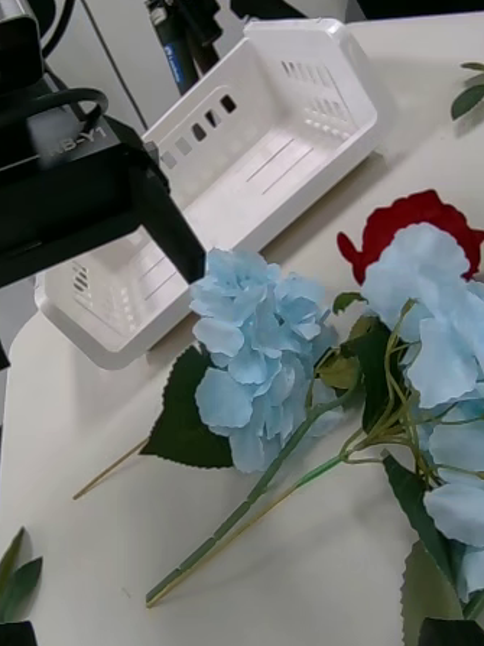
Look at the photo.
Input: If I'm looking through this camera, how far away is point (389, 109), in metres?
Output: It's 0.516 metres away.
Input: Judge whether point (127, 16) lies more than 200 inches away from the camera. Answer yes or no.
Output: no
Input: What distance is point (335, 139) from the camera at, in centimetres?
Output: The depth is 60.5 centimetres.
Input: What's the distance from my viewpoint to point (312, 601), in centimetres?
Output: That's 29.0 centimetres.
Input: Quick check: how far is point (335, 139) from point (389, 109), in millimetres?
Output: Close to 95 millimetres.
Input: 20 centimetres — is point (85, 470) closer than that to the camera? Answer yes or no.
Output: no
